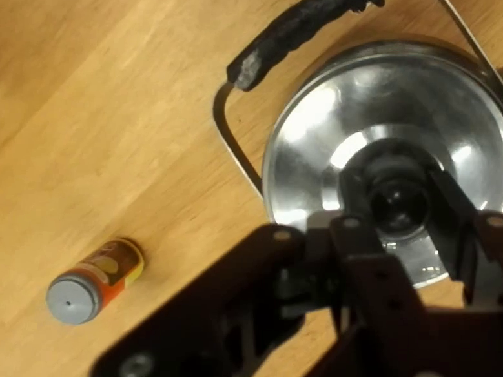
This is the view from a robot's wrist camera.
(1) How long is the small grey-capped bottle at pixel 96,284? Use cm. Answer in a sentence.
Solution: The span of the small grey-capped bottle at pixel 96,284 along its longest direction is 5.7 cm.
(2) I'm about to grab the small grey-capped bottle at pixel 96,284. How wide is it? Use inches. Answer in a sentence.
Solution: The width of the small grey-capped bottle at pixel 96,284 is 1.1 in.
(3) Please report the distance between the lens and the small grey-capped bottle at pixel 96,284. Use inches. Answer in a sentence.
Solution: The estimated depth of the small grey-capped bottle at pixel 96,284 from the camera is 9.6 in.
